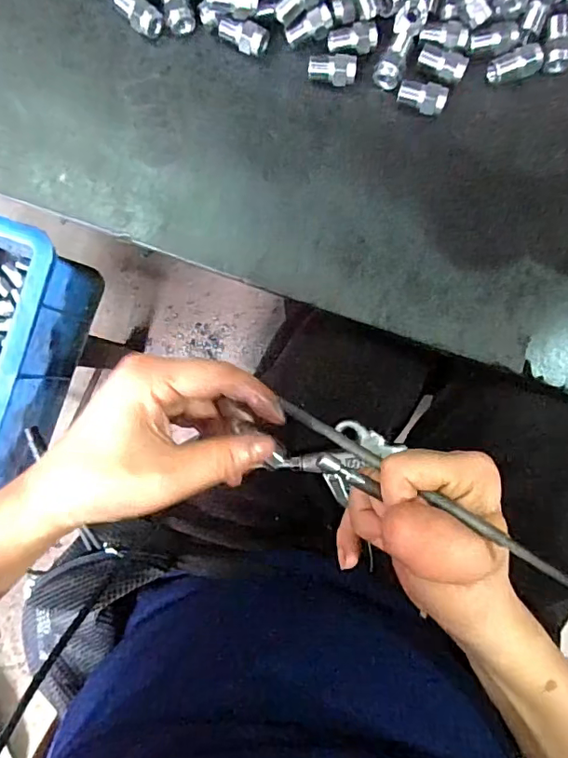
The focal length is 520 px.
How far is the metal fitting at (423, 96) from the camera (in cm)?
31.5
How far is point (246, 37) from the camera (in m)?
0.313
